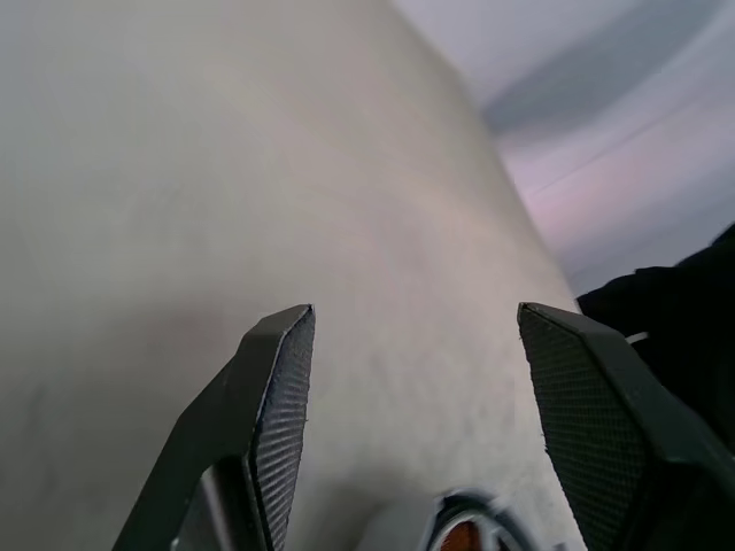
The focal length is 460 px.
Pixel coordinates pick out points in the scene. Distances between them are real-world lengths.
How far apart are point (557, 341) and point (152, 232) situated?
121 millimetres

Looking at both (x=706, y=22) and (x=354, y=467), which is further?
(x=706, y=22)

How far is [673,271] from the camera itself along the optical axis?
0.837m

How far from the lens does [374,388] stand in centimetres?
18.7

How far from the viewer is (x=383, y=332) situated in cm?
21.4

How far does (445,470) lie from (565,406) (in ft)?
0.418

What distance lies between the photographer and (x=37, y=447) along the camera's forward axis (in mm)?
91

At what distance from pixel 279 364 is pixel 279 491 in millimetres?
20

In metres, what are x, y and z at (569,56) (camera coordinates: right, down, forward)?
(0.383, -0.424, 0.856)

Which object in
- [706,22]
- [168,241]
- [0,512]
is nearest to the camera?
[0,512]

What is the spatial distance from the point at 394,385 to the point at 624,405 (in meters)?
0.142

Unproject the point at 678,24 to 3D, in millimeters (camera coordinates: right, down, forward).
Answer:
(579, -475, 836)

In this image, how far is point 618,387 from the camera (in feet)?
0.217

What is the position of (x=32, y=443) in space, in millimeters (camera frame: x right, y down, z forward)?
(-68, 34, 91)

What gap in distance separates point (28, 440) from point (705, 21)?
1141mm

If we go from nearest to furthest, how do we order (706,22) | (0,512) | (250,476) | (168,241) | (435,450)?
(250,476), (0,512), (168,241), (435,450), (706,22)

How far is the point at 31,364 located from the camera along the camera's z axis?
0.322 feet

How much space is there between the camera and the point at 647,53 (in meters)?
0.867

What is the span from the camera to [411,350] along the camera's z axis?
227 millimetres

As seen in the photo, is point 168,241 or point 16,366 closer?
point 16,366

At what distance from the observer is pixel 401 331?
0.229m

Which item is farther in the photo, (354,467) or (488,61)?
(488,61)

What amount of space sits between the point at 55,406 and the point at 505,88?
0.943 m
